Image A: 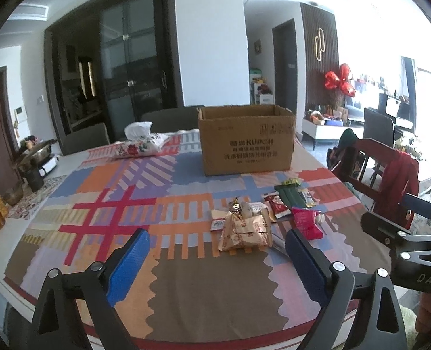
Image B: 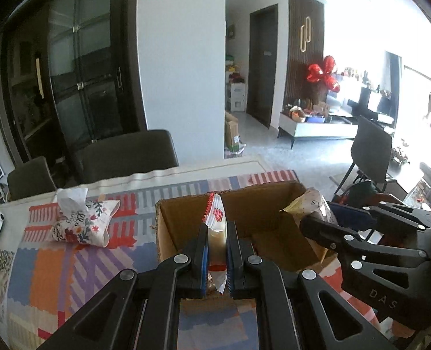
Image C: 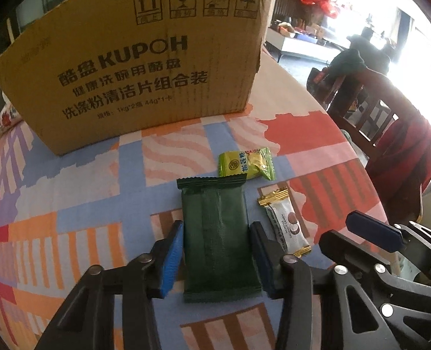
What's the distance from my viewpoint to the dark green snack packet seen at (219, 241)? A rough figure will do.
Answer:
About 0.1 m from the camera.
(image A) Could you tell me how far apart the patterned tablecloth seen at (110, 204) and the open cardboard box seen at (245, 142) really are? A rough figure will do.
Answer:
I get 0.4 m.
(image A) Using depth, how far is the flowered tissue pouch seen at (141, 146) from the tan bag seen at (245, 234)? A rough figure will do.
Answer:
Straight line: 0.5 m.
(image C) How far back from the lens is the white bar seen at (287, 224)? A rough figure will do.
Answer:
Maybe 0.1 m.
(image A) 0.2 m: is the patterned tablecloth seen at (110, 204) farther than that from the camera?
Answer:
Yep
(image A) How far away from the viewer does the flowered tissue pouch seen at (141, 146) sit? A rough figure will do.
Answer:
Close to 0.6 m.
